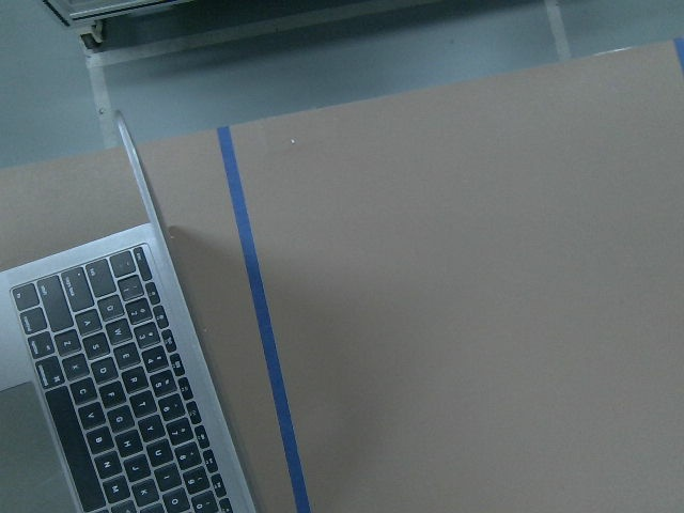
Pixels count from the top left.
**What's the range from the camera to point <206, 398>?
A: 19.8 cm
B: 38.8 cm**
B

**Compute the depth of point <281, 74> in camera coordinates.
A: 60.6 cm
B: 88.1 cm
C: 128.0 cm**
C

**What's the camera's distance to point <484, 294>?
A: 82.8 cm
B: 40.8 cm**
B

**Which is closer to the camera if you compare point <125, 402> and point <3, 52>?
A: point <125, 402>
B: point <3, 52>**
A

